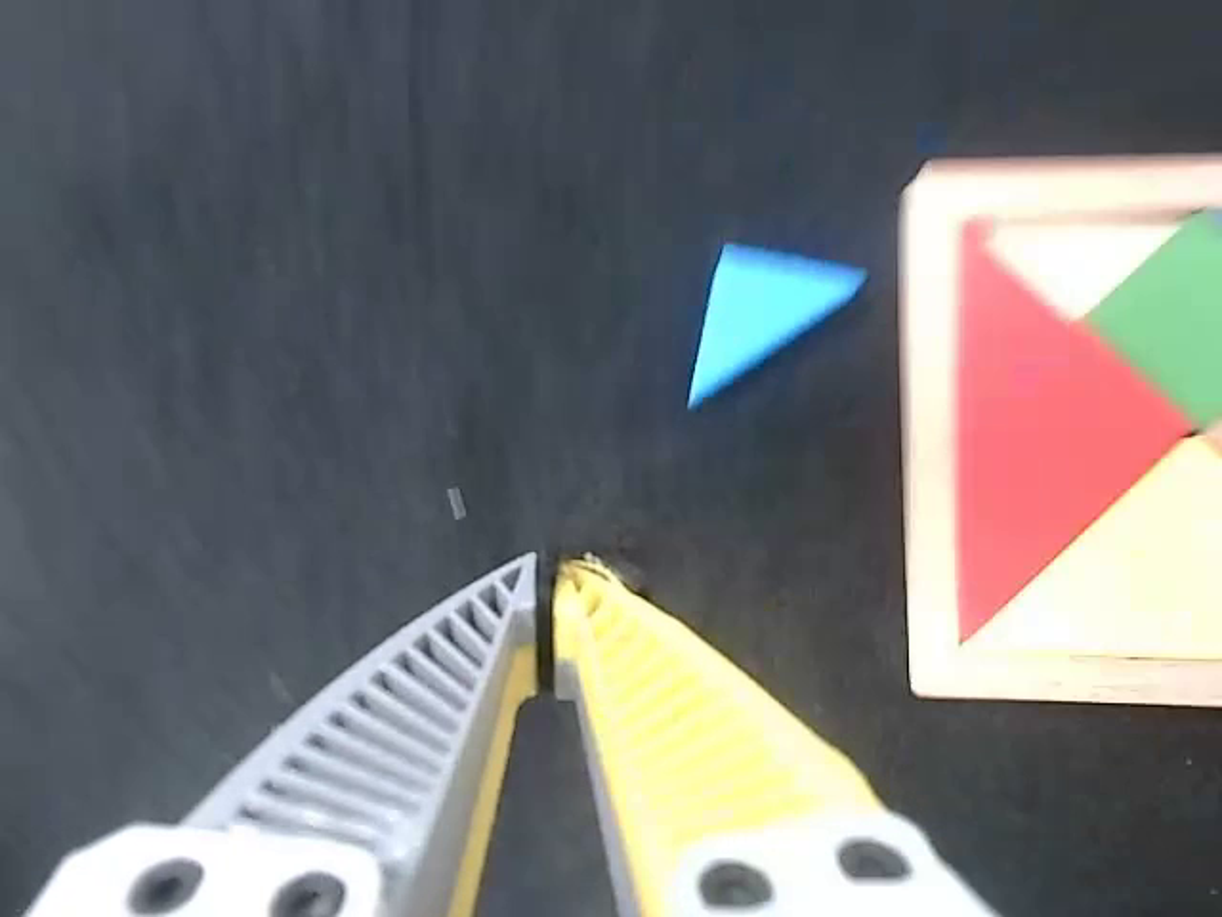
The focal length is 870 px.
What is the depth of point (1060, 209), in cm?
19.9
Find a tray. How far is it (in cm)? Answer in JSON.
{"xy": [927, 440], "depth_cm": 19.9}
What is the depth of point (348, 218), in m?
0.238
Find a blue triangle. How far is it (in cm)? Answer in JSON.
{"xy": [764, 318], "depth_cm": 20.6}
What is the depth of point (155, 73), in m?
0.252
